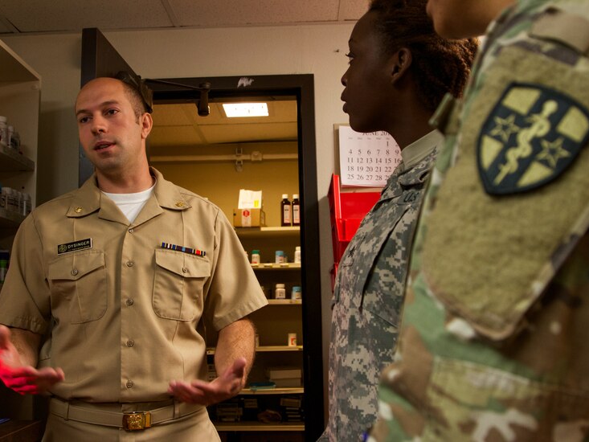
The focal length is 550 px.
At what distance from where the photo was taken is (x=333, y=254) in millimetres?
2872

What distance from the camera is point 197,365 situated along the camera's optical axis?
1.95 meters

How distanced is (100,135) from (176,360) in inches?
34.9

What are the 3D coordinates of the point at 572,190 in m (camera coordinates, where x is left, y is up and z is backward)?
(-0.21, 0.02, -0.42)

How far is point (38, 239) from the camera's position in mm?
2040

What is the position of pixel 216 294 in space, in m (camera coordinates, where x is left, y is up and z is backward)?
(0.30, -0.28, -2.12)

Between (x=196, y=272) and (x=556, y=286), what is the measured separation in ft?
5.55

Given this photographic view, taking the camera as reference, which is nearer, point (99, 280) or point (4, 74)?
point (99, 280)

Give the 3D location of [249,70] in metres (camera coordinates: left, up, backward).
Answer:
(0.25, 0.85, -3.08)

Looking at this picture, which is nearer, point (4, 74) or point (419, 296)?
point (419, 296)

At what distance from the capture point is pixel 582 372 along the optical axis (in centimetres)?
44

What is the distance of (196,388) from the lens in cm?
149

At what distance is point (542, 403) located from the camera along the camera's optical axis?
44 cm

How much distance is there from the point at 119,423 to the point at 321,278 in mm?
1367

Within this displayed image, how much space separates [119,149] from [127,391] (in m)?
0.90

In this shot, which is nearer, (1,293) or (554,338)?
(554,338)

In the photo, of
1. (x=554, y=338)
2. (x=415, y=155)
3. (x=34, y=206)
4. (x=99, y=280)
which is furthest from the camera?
(x=34, y=206)

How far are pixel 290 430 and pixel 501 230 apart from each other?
16.3ft

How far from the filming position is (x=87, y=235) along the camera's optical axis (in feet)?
6.60

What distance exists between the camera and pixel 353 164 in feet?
9.66

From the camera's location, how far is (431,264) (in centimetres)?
49

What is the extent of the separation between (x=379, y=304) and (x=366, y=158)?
1.91m

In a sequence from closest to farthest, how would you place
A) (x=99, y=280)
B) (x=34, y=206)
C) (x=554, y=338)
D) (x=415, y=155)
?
(x=554, y=338) < (x=415, y=155) < (x=99, y=280) < (x=34, y=206)
